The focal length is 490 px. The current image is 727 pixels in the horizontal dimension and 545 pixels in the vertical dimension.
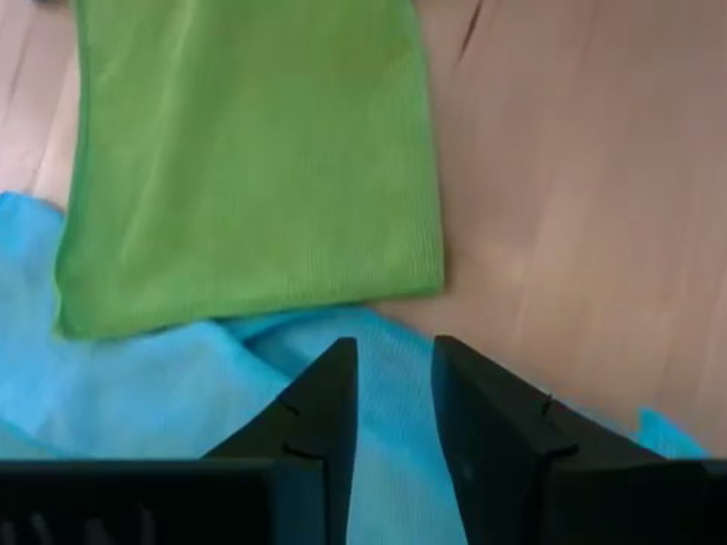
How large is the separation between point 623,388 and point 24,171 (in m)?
0.332

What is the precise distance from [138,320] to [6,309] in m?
0.102

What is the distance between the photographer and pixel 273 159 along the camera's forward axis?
8.70 inches

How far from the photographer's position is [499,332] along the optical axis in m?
0.175

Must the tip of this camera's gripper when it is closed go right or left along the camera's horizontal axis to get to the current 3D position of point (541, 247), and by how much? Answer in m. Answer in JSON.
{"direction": "right", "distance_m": 0.057}

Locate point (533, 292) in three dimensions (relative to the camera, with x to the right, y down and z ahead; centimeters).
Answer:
(5.9, 0.7, 17.3)

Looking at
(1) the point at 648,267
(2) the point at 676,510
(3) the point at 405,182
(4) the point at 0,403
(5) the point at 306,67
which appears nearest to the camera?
(2) the point at 676,510

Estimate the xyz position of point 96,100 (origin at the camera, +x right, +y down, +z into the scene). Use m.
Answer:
(-0.151, -0.097, 0.270)

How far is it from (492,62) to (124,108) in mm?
193

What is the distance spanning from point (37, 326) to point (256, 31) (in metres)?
0.190

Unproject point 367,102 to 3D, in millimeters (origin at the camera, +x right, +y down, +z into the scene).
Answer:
(1, -71, 206)

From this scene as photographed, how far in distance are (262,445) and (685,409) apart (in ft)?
0.477

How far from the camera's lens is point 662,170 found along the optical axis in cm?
16.3

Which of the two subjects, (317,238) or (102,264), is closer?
(317,238)

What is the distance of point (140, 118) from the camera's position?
0.256 metres

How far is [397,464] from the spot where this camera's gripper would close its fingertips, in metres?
0.072

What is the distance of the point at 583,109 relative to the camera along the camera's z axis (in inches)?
6.87

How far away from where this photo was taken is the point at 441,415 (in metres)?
0.092

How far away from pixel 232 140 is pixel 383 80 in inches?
3.05

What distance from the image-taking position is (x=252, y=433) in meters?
0.064

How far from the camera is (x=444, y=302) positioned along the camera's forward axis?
18.4 centimetres

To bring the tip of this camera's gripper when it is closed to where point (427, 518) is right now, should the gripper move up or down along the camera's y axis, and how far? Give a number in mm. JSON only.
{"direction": "down", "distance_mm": 59}

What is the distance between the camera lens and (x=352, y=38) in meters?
0.214

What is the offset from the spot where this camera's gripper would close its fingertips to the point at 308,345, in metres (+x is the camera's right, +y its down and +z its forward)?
(-0.028, 0.010, 0.089)

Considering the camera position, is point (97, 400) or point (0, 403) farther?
point (0, 403)

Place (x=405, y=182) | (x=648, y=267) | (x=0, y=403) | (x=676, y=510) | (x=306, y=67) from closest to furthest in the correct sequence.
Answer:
1. (x=676, y=510)
2. (x=648, y=267)
3. (x=405, y=182)
4. (x=306, y=67)
5. (x=0, y=403)

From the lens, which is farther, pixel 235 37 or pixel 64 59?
pixel 64 59
